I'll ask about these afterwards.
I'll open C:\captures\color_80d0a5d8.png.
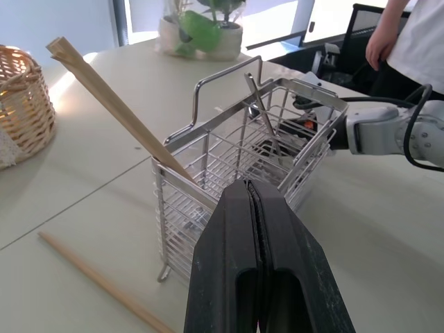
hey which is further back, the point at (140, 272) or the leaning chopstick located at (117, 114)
point at (140, 272)
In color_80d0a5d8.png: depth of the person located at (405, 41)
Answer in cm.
82.6
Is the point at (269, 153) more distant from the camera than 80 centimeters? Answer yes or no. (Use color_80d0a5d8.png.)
No
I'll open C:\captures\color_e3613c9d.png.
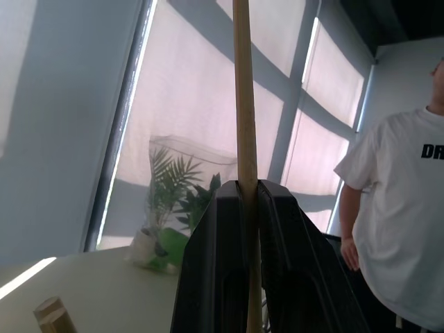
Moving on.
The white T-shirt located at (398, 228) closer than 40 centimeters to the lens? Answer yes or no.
No
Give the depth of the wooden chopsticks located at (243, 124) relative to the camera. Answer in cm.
9.5
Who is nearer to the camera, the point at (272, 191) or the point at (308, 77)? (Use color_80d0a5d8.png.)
point at (272, 191)
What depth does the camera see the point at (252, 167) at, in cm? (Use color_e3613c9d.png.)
9.4
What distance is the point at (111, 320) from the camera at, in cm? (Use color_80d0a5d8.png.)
23.3
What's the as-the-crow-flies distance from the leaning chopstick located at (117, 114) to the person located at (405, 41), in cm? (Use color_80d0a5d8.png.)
98.2
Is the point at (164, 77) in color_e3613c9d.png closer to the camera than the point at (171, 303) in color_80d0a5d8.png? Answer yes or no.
No
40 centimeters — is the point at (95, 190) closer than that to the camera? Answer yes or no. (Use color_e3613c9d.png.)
No
